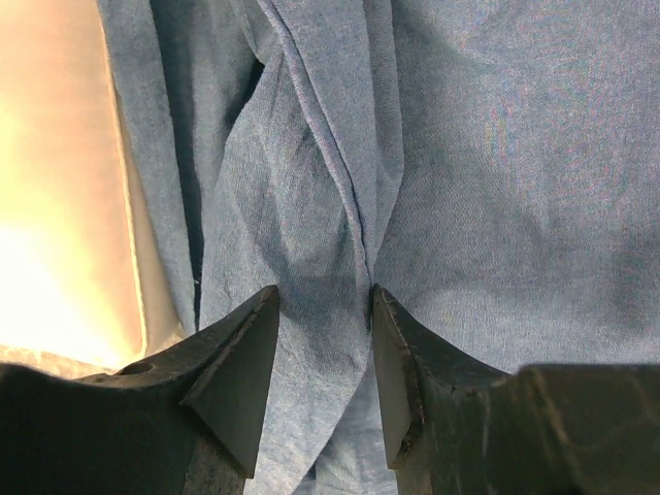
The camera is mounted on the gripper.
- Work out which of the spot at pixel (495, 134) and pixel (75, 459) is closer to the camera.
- Pixel (75, 459).
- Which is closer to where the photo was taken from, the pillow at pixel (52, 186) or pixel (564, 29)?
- Pixel (564, 29).
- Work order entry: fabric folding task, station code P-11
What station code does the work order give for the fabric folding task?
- The work order gives the station code as P-11.
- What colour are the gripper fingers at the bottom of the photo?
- Black
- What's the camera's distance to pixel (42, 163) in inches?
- About 6.9in.
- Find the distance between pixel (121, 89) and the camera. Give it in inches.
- About 7.0in.
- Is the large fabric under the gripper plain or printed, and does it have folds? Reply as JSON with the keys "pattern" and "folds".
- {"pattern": "plain", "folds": true}
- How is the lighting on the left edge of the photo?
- Very bright, nearly overexposed
